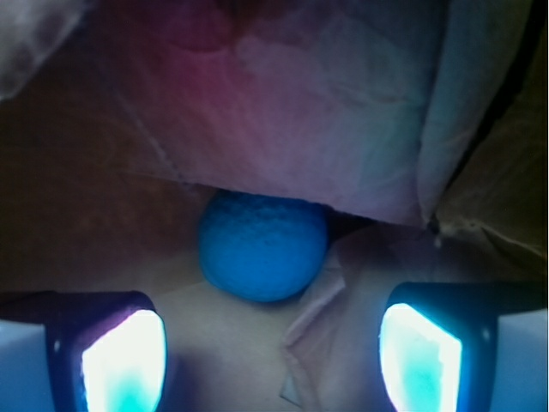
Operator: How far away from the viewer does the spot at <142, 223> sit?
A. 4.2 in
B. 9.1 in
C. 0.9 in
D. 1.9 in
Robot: A
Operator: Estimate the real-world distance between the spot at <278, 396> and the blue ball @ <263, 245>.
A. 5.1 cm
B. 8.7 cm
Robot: A
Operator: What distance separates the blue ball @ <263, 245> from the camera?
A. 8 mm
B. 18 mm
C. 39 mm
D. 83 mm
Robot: D
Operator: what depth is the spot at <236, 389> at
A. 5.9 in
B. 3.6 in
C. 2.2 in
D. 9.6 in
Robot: B
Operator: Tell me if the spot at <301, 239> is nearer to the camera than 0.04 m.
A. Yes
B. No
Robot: B
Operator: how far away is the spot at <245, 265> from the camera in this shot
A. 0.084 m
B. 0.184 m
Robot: A
